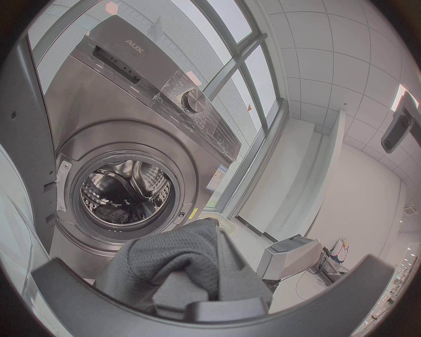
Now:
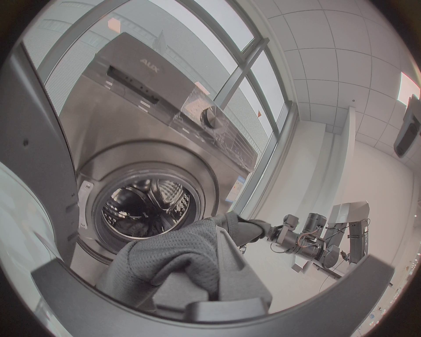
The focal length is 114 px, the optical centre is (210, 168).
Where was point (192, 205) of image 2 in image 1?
[172, 192]
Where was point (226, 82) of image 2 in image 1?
[219, 72]
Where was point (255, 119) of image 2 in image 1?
[245, 112]
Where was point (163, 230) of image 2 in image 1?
[144, 217]
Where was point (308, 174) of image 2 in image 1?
[293, 170]
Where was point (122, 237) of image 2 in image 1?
[102, 223]
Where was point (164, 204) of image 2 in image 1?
[146, 192]
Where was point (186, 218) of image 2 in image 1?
[166, 205]
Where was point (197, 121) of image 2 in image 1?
[178, 103]
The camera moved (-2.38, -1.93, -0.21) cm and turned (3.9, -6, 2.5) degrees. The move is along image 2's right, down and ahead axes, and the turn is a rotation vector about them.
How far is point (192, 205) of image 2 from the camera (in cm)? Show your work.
Same point in image 1: (172, 192)
Lens distortion: small
With the camera's turn undone = (172, 192) rotated by (-3.9, 6, -2.5) degrees = (186, 201)
Parallax in x = 186 - 192 = -6 px, too small to triangulate
Depth: about 38.5 cm
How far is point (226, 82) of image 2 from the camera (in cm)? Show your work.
Same point in image 1: (219, 72)
Lens distortion: too large to triangulate
Depth: about 110.3 cm
